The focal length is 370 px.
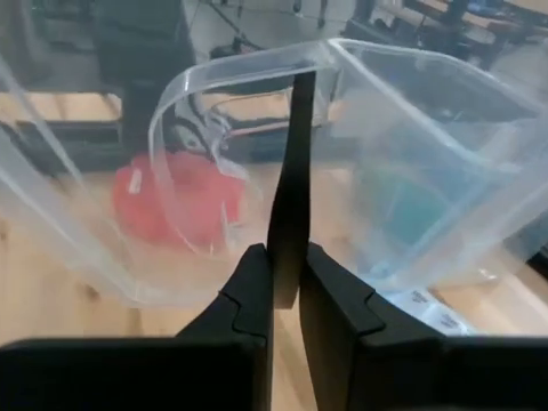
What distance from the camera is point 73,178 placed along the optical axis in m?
0.354

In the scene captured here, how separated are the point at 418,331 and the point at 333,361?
0.018m

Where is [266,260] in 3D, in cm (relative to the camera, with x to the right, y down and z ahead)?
(-0.2, 1.4, 9.5)

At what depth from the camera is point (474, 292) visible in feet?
1.221

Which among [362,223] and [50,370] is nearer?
[50,370]

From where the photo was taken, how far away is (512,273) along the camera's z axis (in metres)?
0.410

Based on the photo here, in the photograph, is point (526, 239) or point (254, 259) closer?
point (254, 259)

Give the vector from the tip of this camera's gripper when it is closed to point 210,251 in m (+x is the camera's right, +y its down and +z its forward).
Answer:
(-0.060, 0.024, 0.223)

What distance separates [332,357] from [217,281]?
0.243 m

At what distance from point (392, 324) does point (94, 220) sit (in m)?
0.319

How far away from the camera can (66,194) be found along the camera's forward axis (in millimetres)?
339

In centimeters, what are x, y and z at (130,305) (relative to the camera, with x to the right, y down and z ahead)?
(-10.7, 7.4, 26.9)

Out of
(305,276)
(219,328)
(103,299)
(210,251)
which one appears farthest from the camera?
(210,251)

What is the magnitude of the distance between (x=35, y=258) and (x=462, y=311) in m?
0.370

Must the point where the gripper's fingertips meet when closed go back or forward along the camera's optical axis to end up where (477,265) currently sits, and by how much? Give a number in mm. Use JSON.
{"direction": "forward", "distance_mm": 272}

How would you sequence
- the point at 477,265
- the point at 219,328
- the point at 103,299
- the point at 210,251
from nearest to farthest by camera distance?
the point at 219,328
the point at 103,299
the point at 210,251
the point at 477,265

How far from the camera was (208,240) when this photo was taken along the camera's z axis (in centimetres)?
34.3

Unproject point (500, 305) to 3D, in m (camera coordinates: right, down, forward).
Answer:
(0.214, 0.095, 0.366)

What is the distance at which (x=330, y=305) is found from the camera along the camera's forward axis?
0.074 m

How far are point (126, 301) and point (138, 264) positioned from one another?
40 mm

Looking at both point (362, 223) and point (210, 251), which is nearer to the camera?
point (210, 251)

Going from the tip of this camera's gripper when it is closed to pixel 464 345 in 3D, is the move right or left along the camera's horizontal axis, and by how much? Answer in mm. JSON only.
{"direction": "right", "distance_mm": 17}

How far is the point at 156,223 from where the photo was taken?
13.32 inches

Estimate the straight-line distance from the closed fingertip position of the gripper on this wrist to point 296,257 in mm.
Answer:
14

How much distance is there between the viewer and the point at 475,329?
13.18 inches

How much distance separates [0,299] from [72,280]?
48mm

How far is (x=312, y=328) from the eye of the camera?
8.6 centimetres
